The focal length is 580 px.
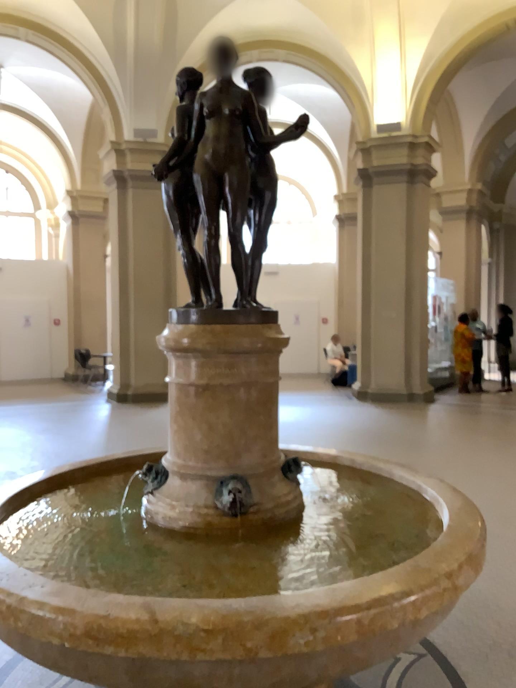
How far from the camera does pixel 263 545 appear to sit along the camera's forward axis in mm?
2176

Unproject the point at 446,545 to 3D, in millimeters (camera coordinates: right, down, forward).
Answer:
(590, 642, 1818)

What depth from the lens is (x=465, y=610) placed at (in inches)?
117

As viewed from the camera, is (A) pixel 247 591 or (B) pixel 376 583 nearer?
(B) pixel 376 583

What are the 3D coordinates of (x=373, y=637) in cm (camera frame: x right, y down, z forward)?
(31, 79, 154)

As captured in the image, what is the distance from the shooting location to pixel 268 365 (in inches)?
86.3

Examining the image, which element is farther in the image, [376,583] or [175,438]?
[175,438]

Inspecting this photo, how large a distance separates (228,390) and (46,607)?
94cm

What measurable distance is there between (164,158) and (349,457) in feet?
5.72

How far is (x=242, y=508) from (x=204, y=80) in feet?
5.40

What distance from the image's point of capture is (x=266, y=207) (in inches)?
92.2

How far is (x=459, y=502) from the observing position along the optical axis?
218 cm

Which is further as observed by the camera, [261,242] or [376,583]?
[261,242]

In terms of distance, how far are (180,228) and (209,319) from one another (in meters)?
0.44

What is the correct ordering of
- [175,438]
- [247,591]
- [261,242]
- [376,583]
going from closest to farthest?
[376,583] < [247,591] < [175,438] < [261,242]

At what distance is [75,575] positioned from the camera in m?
1.78

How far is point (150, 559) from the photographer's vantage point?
2080 mm

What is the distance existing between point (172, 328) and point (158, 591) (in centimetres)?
90

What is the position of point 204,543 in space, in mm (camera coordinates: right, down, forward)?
(-204, 749, 2150)

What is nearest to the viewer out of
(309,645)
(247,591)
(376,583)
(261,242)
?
(309,645)

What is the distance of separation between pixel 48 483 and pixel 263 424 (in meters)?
1.09

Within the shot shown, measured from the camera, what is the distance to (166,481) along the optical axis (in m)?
2.23

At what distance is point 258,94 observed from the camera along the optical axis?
236 cm
